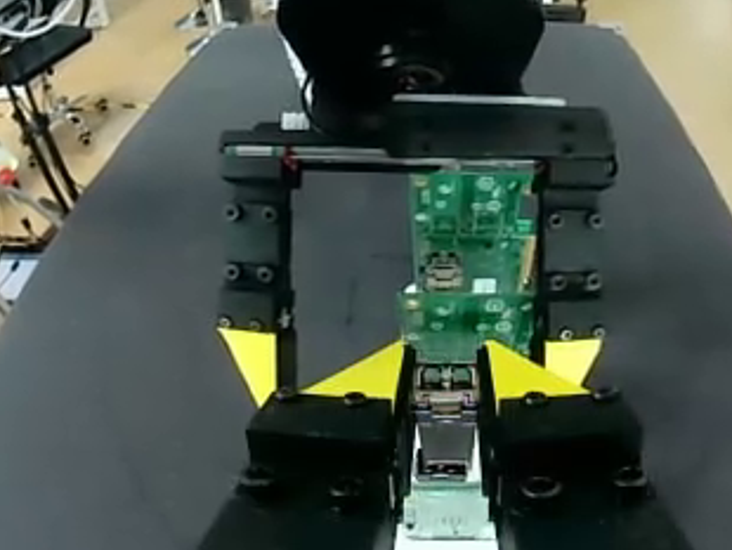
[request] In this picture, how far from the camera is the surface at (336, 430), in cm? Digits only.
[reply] 8.7
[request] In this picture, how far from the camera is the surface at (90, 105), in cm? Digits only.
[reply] 223.0
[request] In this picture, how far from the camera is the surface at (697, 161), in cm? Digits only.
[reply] 42.4
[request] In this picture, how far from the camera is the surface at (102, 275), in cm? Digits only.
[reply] 42.8
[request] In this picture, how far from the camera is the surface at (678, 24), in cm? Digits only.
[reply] 222.0
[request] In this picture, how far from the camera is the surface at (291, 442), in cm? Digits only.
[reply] 8.6
